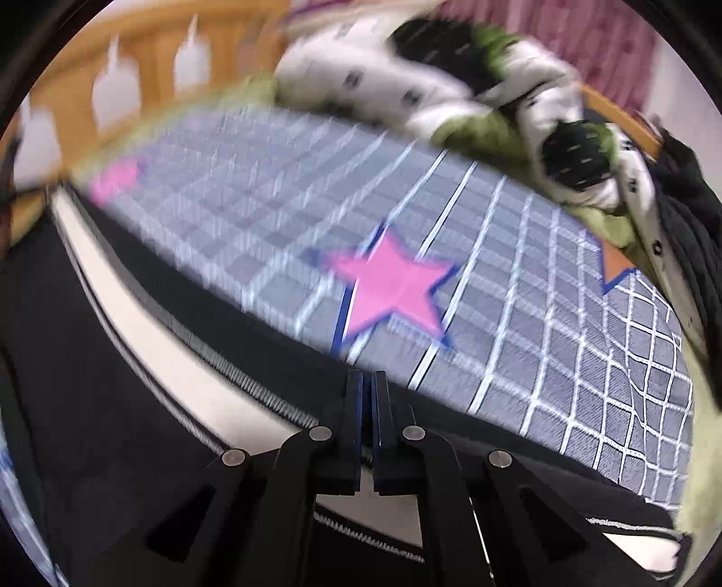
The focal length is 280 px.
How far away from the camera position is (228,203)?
238 millimetres

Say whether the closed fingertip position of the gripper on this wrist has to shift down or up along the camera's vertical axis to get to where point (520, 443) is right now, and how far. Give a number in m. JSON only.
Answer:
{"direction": "down", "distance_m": 0.049}

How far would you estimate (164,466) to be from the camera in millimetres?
99

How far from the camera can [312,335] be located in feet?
0.554

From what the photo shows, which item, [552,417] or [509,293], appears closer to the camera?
[552,417]

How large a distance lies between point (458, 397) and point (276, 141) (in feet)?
1.229

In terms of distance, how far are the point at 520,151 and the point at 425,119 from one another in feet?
0.525

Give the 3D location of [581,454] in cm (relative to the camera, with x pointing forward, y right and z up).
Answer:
(13.7, 15.9, -10.8)

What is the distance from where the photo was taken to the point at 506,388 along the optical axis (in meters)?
0.163

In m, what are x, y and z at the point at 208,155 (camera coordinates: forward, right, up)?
(0.299, -0.219, 0.210)

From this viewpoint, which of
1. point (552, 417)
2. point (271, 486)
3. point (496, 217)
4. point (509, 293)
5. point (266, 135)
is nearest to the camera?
point (271, 486)

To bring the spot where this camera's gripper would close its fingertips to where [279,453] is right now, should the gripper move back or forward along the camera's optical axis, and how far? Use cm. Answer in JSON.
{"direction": "back", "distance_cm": 6.1}

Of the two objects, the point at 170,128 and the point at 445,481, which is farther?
the point at 170,128

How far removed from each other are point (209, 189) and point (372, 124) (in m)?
0.258

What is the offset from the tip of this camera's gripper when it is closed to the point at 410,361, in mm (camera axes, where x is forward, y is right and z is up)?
(38, 26, 3)

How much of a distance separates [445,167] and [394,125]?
121 millimetres

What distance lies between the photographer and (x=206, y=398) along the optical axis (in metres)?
0.126

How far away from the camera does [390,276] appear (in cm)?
20.4

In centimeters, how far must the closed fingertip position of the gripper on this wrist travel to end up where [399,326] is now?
6.0

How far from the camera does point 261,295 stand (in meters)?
0.180

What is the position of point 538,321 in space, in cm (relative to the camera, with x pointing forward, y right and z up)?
(19.6, 14.0, -1.2)

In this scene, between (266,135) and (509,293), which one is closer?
(509,293)

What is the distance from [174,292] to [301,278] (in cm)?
9.7

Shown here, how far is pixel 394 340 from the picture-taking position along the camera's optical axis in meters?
0.174

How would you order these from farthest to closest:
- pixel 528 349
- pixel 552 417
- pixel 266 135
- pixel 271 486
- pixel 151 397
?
pixel 266 135 → pixel 528 349 → pixel 552 417 → pixel 151 397 → pixel 271 486

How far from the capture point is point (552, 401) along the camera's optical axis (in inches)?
6.29

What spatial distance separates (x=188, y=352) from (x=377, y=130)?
14.62 inches
